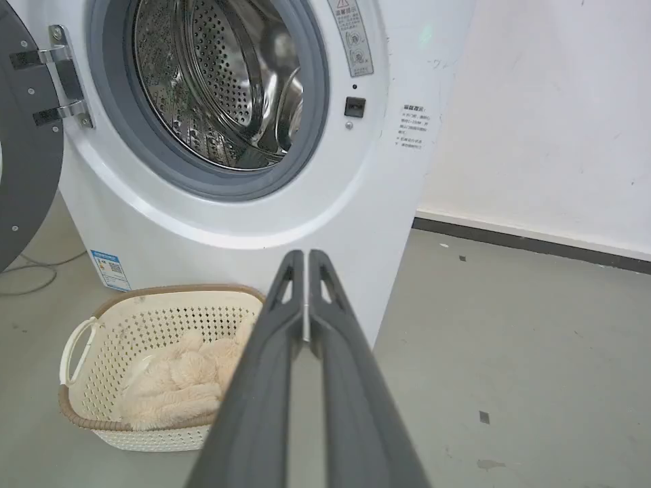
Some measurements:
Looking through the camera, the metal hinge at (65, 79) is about 42.6 cm away.
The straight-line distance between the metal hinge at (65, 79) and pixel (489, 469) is 88.0 cm.
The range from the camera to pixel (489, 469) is 54.6 cm.
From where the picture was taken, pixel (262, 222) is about 52.1 cm away.
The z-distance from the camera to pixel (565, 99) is 76.4 cm.
